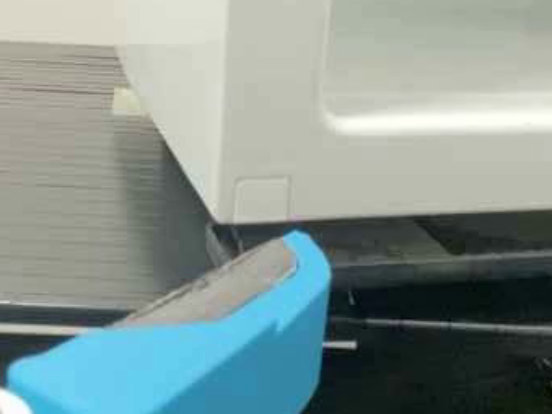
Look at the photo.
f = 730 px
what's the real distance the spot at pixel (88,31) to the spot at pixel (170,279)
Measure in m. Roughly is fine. 0.63
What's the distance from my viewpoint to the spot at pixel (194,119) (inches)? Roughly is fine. 10
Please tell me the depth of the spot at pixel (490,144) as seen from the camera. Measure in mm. 258
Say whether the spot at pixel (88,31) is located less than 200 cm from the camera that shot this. yep
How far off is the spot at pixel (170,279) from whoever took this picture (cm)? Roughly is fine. 29
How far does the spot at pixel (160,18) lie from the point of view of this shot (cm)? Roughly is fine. 32
